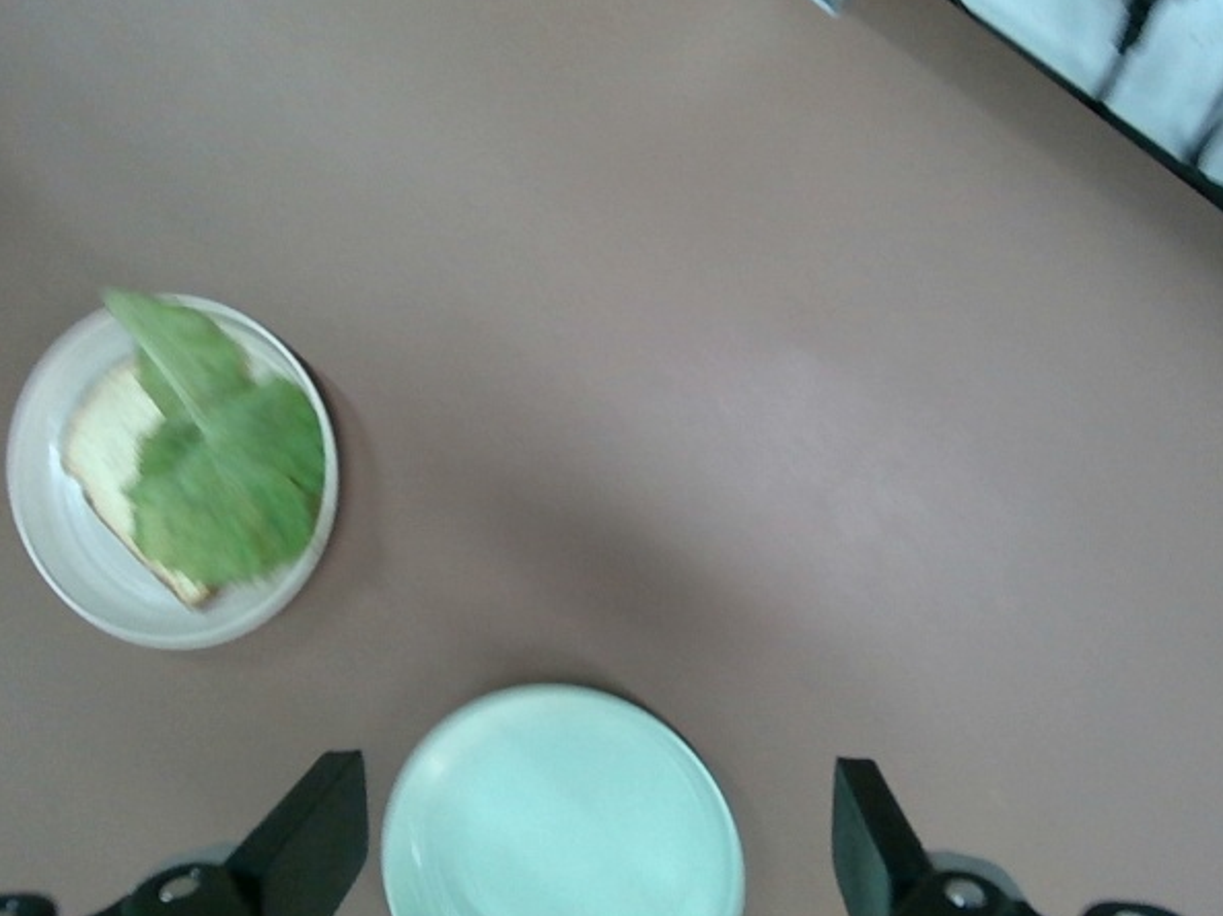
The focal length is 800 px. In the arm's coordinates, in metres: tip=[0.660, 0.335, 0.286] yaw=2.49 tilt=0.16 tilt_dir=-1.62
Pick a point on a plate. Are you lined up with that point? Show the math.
Plate: pixel (561, 842)
Going straight down, the gripper lands at: (683, 600)
Offset right in the picture: about -0.072 m
Offset up in the picture: about -0.137 m
Picture right, in the arm's axes = (cos(yaw), sin(yaw)) = (cos(2.49), sin(2.49)) = (-0.795, 0.606)
Picture up, in the arm's axes = (-sin(yaw), cos(yaw)) = (-0.606, -0.795)
Move = offset right * picture right + offset up * picture up = -0.072 * (-0.795, 0.606) + (-0.137) * (-0.606, -0.795) = (0.140, 0.065) m
New position = tip + move = (0.660, 0.335) + (0.140, 0.065) = (0.800, 0.400) m
Distance to move = sqrt(0.140^2 + 0.065^2) = 0.154 m
Lined up (within 0.02 m)? 0.154 >= 0.02, so no
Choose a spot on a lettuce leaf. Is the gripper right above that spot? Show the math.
Lettuce leaf: pixel (231, 468)
Going straight down, the gripper lands at: (683, 600)
Offset right in the picture: about -0.252 m
Offset up in the picture: about 0.080 m
Picture right, in the arm's axes = (cos(yaw), sin(yaw)) = (cos(2.49), sin(2.49)) = (-0.795, 0.606)
Picture up, in the arm's axes = (-sin(yaw), cos(yaw)) = (-0.606, -0.795)
Move = offset right * picture right + offset up * picture up = -0.252 * (-0.795, 0.606) + 0.080 * (-0.606, -0.795) = (0.152, -0.216) m
New position = tip + move = (0.660, 0.335) + (0.152, -0.216) = (0.812, 0.119) m
Distance to move = sqrt(0.152^2 + (-0.216)^2) = 0.264 m
Lined up (within 0.02 m)? 0.264 >= 0.02, so no
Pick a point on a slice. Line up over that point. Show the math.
Slice: pixel (116, 416)
Going straight down, the gripper lands at: (683, 600)
Offset right in the picture: about -0.332 m
Offset up in the picture: about 0.112 m
Picture right, in the arm's axes = (cos(yaw), sin(yaw)) = (cos(2.49), sin(2.49)) = (-0.795, 0.606)
Picture up, in the arm's axes = (-sin(yaw), cos(yaw)) = (-0.606, -0.795)
Move = offset right * picture right + offset up * picture up = -0.332 * (-0.795, 0.606) + 0.112 * (-0.606, -0.795) = (0.196, -0.290) m
New position = tip + move = (0.660, 0.335) + (0.196, -0.290) = (0.856, 0.045) m
Distance to move = sqrt(0.196^2 + (-0.290)^2) = 0.350 m
Lined up before the move (within 0.02 m)? 0.350 >= 0.02, so no
